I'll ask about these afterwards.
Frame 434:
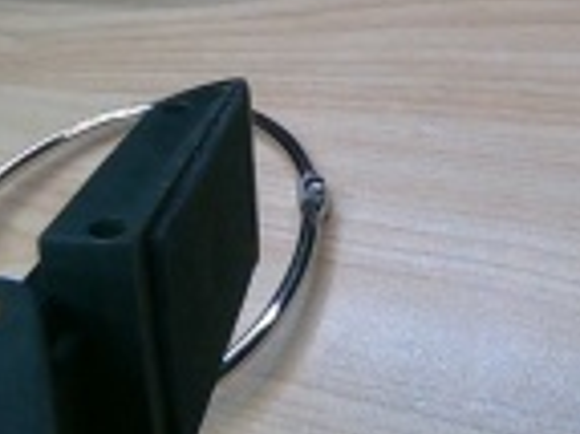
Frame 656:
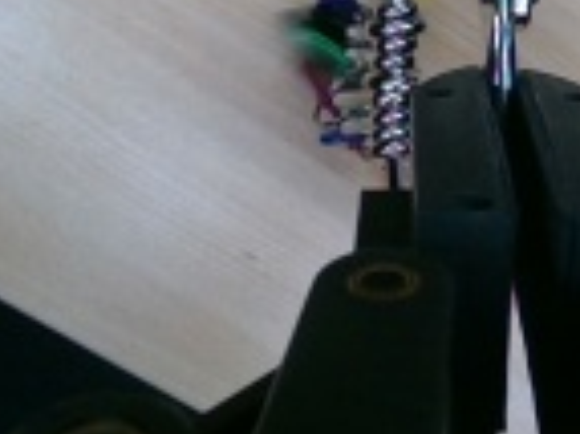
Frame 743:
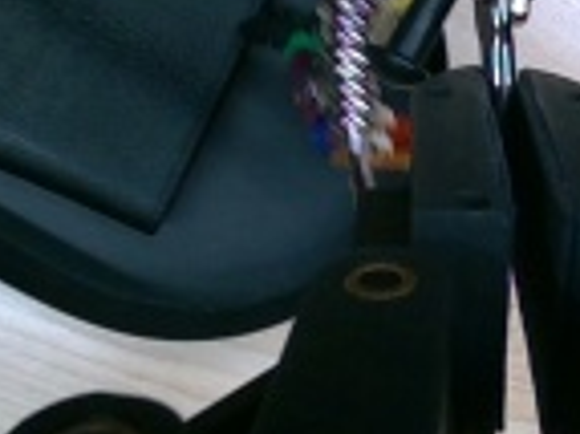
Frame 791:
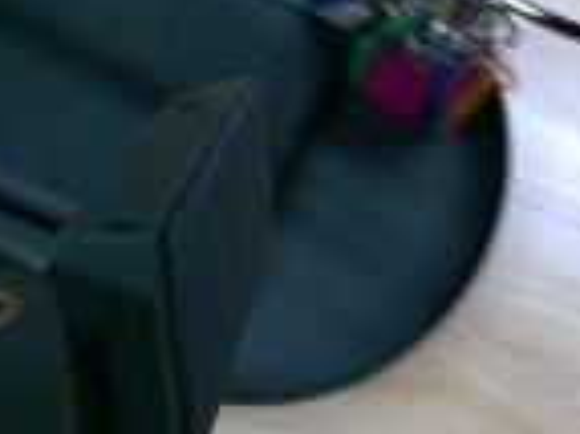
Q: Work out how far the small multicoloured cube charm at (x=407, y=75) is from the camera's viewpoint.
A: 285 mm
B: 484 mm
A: A: 285 mm
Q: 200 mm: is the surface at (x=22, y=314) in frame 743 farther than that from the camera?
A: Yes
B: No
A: A: Yes
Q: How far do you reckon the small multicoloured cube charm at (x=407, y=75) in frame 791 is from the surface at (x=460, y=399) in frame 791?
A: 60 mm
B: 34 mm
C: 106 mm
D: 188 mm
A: C: 106 mm
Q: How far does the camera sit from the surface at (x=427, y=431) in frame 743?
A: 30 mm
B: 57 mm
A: B: 57 mm
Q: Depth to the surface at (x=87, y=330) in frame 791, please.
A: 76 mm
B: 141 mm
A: A: 76 mm
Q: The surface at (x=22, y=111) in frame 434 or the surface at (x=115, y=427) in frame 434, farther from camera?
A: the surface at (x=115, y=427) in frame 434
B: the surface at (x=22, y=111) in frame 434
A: B: the surface at (x=22, y=111) in frame 434
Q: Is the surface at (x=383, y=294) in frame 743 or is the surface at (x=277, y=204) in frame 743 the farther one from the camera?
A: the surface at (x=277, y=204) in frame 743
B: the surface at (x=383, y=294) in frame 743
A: A: the surface at (x=277, y=204) in frame 743
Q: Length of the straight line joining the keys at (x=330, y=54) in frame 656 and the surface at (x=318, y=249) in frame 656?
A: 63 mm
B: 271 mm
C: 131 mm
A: A: 63 mm
